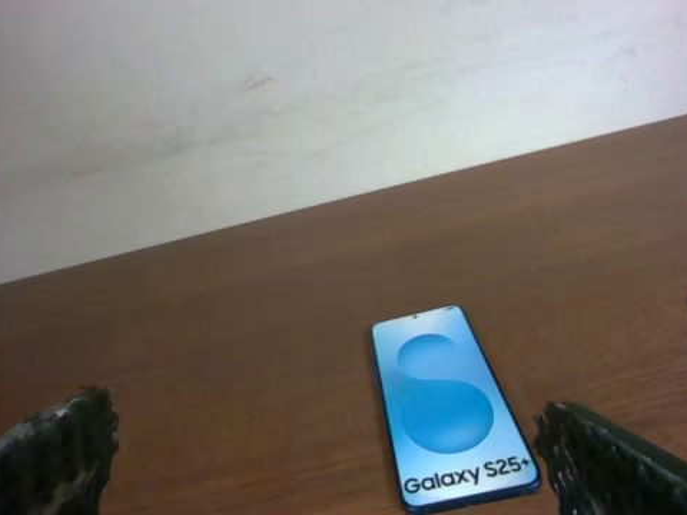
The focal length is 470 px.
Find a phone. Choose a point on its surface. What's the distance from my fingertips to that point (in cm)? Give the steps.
Where the fingertips would meet: at (332, 422), depth ≈ 9.5 cm
Phone: at (465, 462), depth ≈ 25.6 cm
Ahead = object depth − fingertip depth = 25.6 − 9.5 = 16.1 cm
Right of the fingertips ≈ 7.2 cm
Down from the fingertips ≈ 8.0 cm
Distance = √(ahead² + right² + down²) = √(16.1² + 7.2² + 8.0²) = 19.4 cm
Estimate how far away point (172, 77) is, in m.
0.546
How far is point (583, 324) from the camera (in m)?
0.336
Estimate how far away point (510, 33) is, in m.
0.544
